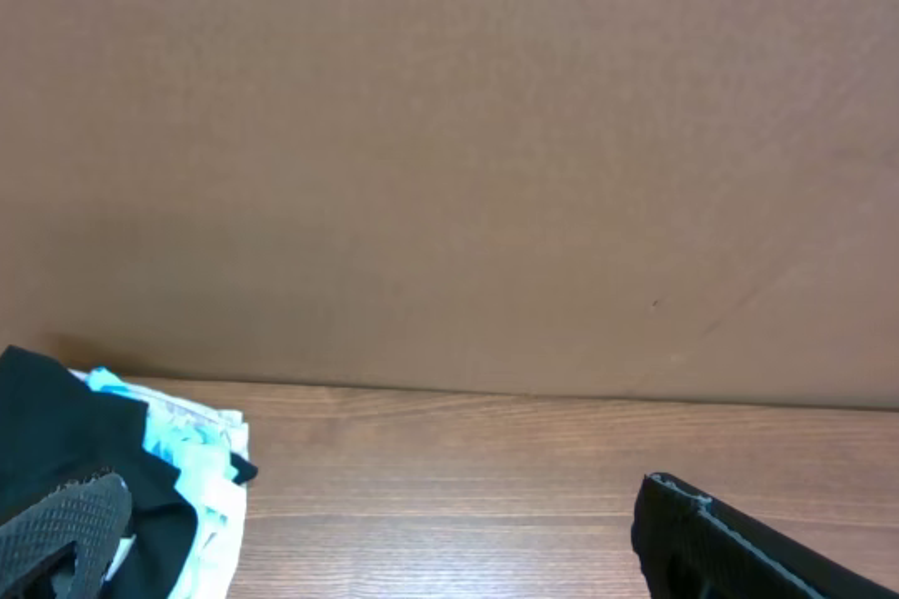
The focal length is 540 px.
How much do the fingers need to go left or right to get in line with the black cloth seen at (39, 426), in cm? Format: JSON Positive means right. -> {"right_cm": -28}
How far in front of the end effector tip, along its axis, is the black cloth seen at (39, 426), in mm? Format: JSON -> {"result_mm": 278}
